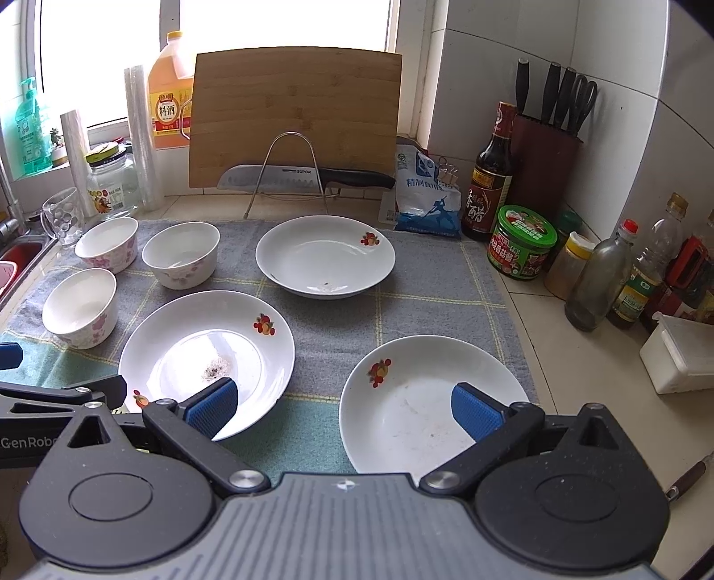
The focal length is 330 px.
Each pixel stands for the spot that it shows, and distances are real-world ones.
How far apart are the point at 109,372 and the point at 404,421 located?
315 millimetres

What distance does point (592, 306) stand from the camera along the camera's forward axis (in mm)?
370

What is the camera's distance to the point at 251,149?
0.48 m

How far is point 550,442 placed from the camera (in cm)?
7.7

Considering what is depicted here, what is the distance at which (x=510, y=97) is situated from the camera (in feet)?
1.49

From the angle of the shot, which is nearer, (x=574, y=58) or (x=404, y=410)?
(x=404, y=410)

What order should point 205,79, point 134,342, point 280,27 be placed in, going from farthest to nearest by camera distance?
point 280,27
point 205,79
point 134,342

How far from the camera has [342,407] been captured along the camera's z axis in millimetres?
262

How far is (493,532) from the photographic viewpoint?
3.8 cm

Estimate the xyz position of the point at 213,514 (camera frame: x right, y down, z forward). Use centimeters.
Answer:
(-2.2, 3.6, 4.4)

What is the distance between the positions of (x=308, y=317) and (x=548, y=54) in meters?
0.60

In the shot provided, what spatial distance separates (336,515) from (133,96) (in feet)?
2.07

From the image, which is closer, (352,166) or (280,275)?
(280,275)

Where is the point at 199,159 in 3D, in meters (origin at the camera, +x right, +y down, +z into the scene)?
(-0.245, -0.236, 0.485)

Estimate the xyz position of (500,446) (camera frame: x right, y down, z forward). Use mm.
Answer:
(35, 33, 65)

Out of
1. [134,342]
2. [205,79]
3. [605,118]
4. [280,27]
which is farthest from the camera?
[280,27]

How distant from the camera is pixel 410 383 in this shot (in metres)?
0.32

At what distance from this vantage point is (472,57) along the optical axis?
416 millimetres

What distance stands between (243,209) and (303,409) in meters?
0.40

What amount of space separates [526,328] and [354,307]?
231mm

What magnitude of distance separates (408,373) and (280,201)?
40.7cm

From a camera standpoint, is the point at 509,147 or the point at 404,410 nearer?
the point at 404,410

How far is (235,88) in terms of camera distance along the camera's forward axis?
436mm
